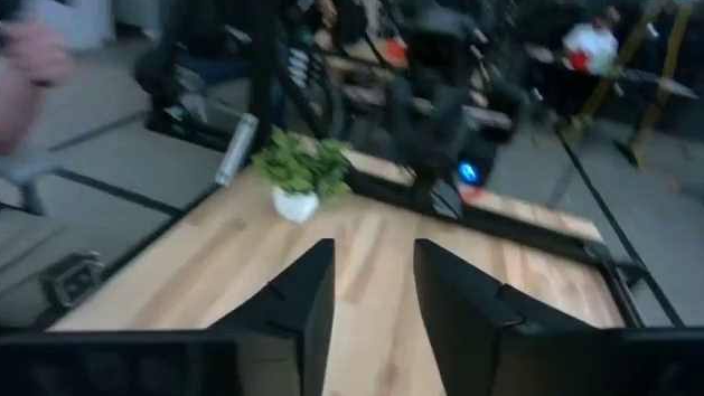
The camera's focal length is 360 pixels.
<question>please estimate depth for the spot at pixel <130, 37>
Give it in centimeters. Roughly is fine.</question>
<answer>Approximately 409 cm</answer>
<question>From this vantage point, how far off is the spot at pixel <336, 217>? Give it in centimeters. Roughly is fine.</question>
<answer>Approximately 67 cm</answer>
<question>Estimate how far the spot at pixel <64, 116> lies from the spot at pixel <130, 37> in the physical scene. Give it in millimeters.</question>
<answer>Approximately 2315 mm</answer>
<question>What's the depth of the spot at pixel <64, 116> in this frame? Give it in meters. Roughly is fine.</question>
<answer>Approximately 2.31 m</answer>
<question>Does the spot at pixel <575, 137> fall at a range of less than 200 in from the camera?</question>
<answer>Yes</answer>
